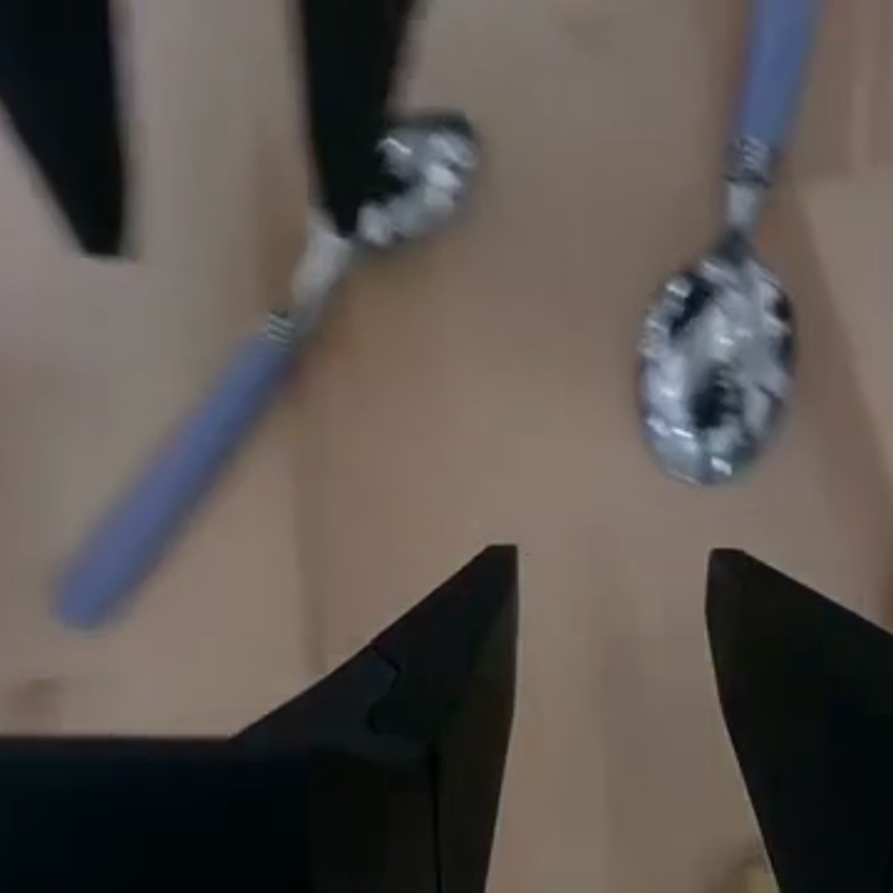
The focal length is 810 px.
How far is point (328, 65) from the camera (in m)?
0.124
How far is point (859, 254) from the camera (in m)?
0.194
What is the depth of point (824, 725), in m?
0.072
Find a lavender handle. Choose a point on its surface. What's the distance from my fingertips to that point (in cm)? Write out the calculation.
Where the fingertips would meet: pixel (625, 595), depth ~ 11.0 cm
Lavender handle: pixel (130, 542), depth ~ 20.2 cm
Ahead = object depth - fingertip depth = 20.2 - 11.0 = 9.2 cm
Right of the fingertips ~ -11.6 cm
Down from the fingertips ~ 0.3 cm
Distance = sqrt(ahead**2 + right**2 + down**2) = sqrt(9.2**2 + (-11.6)**2 + 0.3**2) = 14.8 cm
